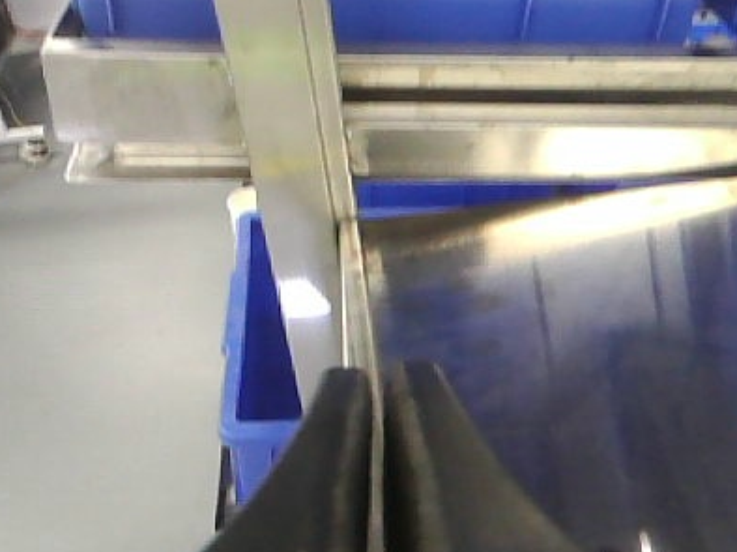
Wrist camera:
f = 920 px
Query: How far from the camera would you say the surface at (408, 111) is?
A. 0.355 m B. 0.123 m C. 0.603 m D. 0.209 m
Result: C. 0.603 m
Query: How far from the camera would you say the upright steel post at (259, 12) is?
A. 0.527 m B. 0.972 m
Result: A. 0.527 m
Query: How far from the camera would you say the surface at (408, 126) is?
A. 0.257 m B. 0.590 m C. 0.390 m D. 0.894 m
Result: B. 0.590 m
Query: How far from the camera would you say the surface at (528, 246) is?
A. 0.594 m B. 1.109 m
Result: A. 0.594 m
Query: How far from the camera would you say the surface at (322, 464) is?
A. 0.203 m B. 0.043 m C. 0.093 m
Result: C. 0.093 m
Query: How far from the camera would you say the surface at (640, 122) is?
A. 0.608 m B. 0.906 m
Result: A. 0.608 m
